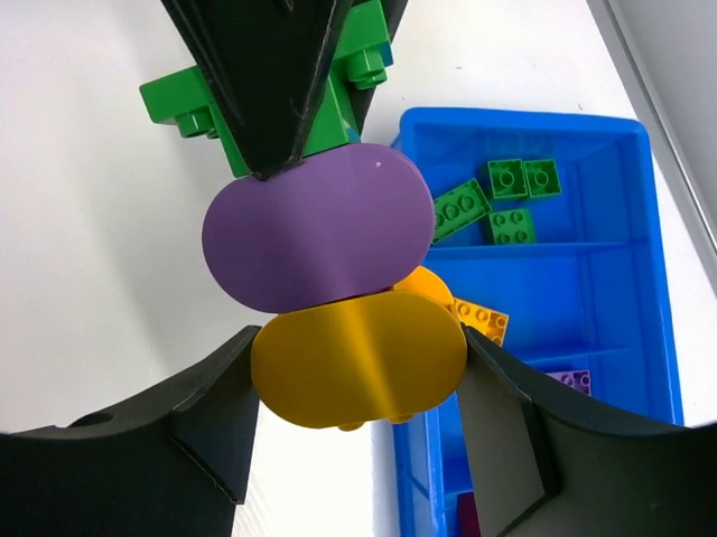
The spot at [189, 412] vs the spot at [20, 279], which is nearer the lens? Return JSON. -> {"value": "spot at [189, 412]"}
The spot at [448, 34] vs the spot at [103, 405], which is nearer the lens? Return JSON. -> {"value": "spot at [103, 405]"}
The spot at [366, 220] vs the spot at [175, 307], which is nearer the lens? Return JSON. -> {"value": "spot at [366, 220]"}
